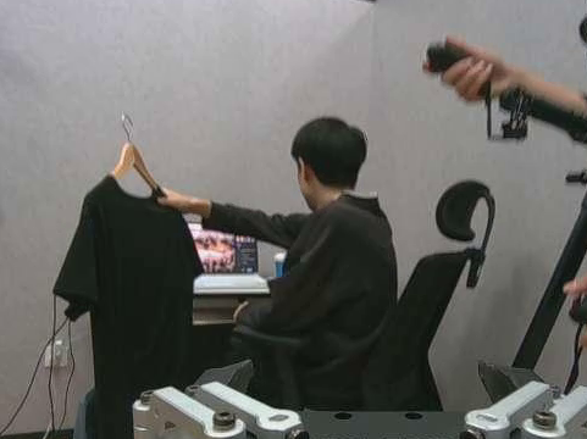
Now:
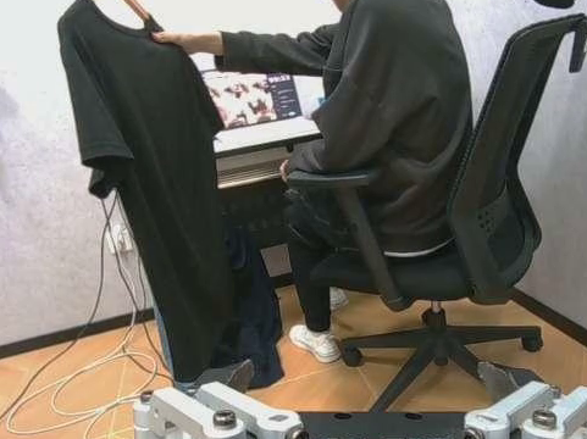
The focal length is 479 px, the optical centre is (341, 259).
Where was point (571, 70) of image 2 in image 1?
[468, 285]
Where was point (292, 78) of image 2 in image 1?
[256, 242]
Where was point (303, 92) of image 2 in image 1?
[262, 254]
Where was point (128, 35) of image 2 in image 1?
[137, 202]
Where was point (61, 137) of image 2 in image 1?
[34, 251]
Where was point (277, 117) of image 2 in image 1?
[236, 270]
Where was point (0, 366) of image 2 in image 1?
out of view
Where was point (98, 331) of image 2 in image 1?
out of view
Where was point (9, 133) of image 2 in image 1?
out of view
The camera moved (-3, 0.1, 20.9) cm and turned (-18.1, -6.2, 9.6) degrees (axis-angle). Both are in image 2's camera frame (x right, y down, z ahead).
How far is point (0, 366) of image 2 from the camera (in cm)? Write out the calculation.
Match in image 1: out of view, so can't triangulate
Estimated depth ≈ 195.4 cm
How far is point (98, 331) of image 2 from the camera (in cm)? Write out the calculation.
Match in image 1: out of view, so can't triangulate
Estimated depth ≈ 209.7 cm
